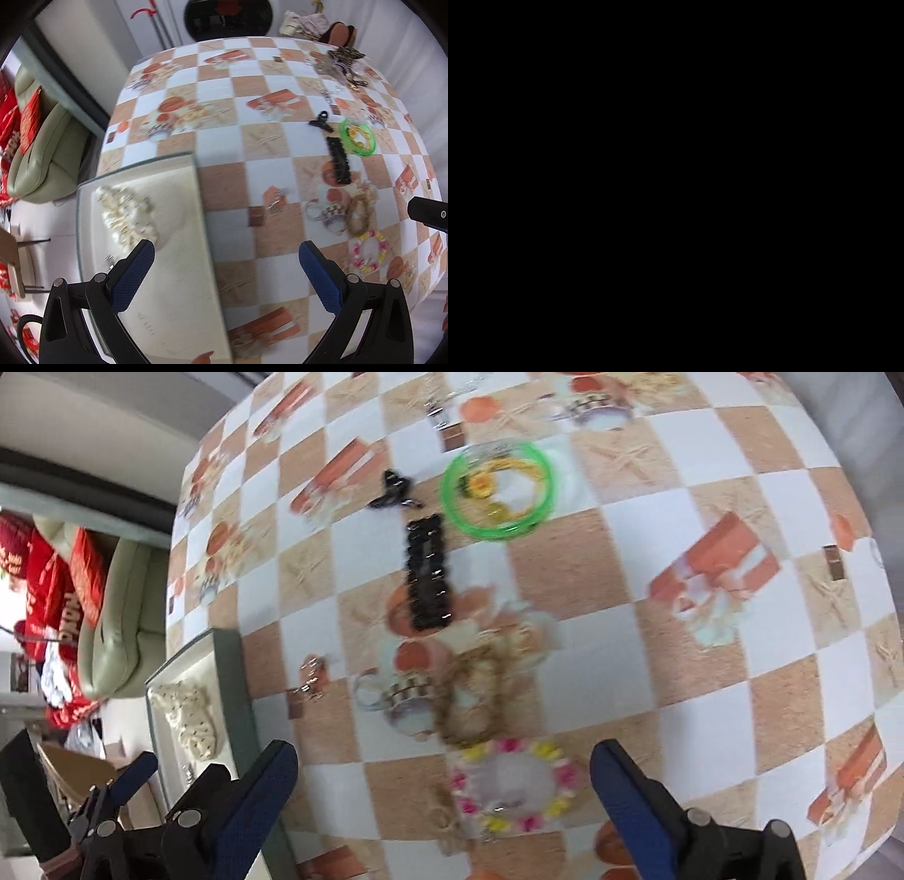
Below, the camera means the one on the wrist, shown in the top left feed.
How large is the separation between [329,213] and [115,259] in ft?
1.017

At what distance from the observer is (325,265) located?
0.076 meters

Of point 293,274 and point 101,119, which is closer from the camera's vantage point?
point 293,274

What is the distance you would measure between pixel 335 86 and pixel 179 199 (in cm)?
38.3

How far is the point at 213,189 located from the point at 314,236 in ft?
0.476

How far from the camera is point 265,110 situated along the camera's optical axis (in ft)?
0.840

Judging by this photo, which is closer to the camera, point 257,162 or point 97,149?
point 257,162

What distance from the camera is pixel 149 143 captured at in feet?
0.847

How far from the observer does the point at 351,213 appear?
0.648 ft

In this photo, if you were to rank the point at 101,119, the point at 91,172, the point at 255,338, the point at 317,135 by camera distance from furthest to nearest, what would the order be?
the point at 91,172 > the point at 101,119 > the point at 317,135 > the point at 255,338

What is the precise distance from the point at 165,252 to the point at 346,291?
20.1 centimetres

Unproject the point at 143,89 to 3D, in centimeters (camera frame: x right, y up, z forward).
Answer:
(-18.4, 22.6, 30.4)

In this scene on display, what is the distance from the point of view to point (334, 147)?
0.725 ft

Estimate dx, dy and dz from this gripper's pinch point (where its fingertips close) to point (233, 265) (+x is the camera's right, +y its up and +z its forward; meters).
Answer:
(0.010, -0.055, 0.066)

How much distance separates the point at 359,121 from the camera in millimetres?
239

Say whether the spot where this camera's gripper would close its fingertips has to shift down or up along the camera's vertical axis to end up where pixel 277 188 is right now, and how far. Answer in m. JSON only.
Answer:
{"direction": "up", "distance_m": 0.039}

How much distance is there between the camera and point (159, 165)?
22.1 cm

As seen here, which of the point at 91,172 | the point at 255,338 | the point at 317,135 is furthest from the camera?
the point at 91,172

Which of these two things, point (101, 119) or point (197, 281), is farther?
point (101, 119)

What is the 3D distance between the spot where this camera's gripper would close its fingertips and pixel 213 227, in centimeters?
8.4

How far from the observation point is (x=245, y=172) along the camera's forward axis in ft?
0.750

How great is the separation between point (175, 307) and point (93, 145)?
4.344 feet

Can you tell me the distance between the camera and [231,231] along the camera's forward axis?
0.685 ft

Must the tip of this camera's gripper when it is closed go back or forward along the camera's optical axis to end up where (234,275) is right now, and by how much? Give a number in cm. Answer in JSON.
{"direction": "forward", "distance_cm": 6.3}

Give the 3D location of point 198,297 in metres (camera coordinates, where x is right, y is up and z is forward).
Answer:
(-0.034, -0.131, 0.184)

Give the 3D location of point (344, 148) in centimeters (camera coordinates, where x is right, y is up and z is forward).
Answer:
(19.2, 6.9, 22.6)

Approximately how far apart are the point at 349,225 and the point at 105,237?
0.359m
